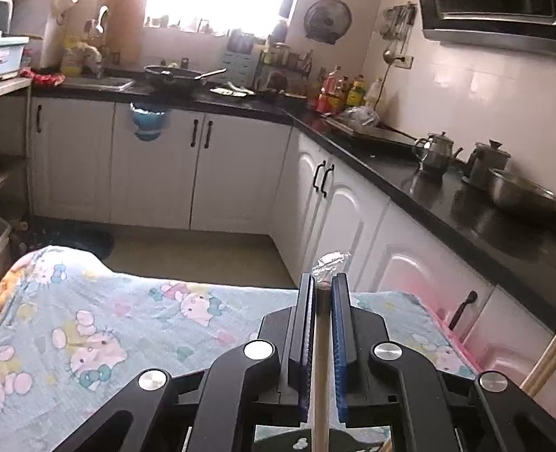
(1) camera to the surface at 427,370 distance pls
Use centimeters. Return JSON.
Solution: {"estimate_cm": 6.9}
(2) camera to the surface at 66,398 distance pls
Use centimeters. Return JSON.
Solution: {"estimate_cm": 31.1}
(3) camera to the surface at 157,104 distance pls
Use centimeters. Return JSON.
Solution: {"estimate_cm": 130.0}
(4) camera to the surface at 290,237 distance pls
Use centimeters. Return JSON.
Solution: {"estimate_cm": 152.5}
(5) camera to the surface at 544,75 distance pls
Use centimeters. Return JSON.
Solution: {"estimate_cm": 81.5}
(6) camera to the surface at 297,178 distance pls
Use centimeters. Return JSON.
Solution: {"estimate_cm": 146.5}
